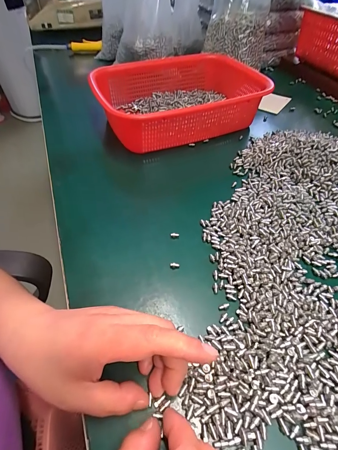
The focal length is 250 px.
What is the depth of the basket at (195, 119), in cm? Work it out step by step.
Edge pixels: (105, 113), (274, 85)
Actual size ≈ 31.1 cm
Apparent size = √((274 − 105)² + (113 − 85)²) = 171 px
Distance = focal length × actual size / apparent size = 250 × 31.1 / 171 = 45.5 cm
